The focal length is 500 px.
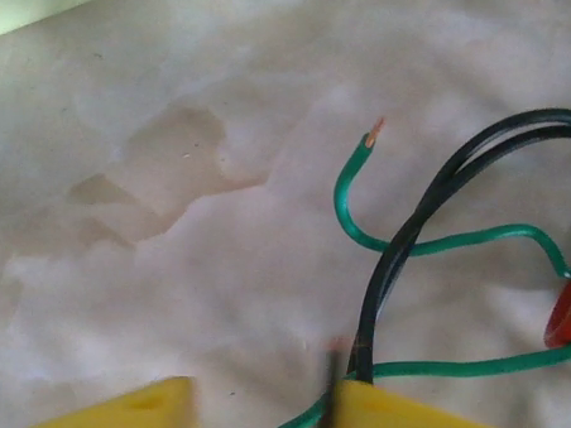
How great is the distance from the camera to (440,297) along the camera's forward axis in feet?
0.39

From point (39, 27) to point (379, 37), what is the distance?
0.09 m

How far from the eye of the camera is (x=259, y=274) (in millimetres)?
116

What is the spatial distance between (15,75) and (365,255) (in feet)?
0.32

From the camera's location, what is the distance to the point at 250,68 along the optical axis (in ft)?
0.42

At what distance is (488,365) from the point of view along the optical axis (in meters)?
0.12

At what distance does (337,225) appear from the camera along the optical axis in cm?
12.1

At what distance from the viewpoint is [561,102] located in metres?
0.14

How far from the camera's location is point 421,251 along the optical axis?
12.1 centimetres

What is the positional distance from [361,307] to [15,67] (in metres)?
0.10

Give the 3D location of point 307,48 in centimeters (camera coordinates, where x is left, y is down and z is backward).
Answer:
(-0.6, -4.3, -13.0)

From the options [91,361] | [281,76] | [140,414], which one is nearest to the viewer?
[140,414]

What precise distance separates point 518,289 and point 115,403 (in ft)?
0.31

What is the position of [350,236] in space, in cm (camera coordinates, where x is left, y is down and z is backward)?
(-1.5, 0.5, -12.0)

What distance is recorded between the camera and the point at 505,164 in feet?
0.42

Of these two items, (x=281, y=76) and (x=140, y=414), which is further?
(x=281, y=76)

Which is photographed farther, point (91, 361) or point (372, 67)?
point (372, 67)

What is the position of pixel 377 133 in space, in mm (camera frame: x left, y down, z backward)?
(-23, -20, -127)

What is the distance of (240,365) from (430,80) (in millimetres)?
87

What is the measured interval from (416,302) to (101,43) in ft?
0.33

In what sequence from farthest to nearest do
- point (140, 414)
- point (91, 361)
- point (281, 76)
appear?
point (281, 76) > point (91, 361) > point (140, 414)

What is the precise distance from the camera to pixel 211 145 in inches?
4.79
